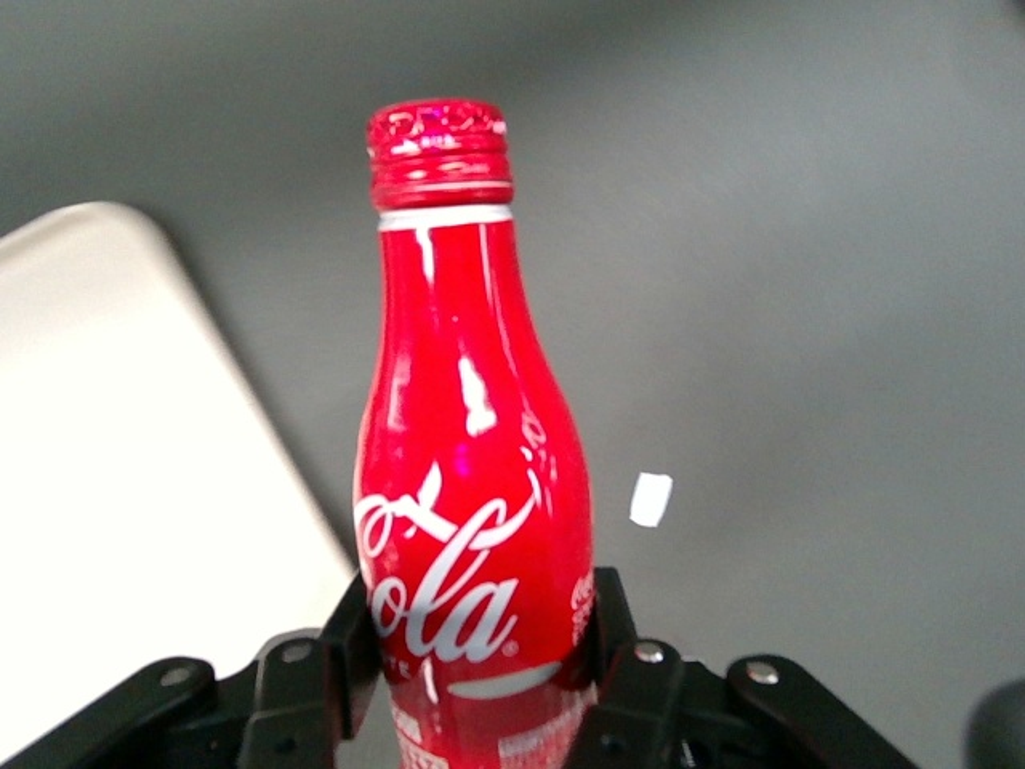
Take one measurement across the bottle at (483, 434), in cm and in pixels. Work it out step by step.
Actual size ≈ 4.2 cm
Edges: (360, 437), (575, 432)
Size in pixels = sqrt((575 - 360)^2 + (437 - 432)^2) = 215 px
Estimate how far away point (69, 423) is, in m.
0.338
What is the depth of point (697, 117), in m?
0.343
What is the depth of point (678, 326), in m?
0.351
